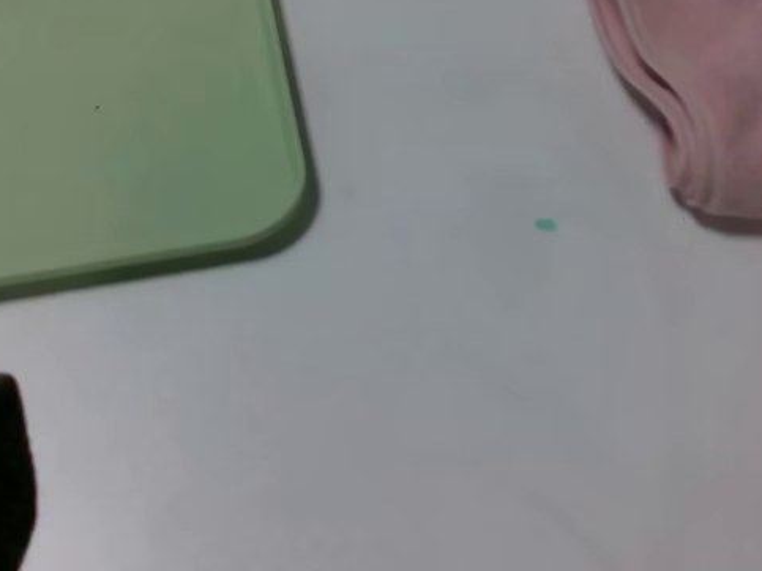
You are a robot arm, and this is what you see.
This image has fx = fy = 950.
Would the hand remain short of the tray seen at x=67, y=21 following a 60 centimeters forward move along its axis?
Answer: no
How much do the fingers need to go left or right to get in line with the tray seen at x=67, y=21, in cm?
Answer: 15.4 left
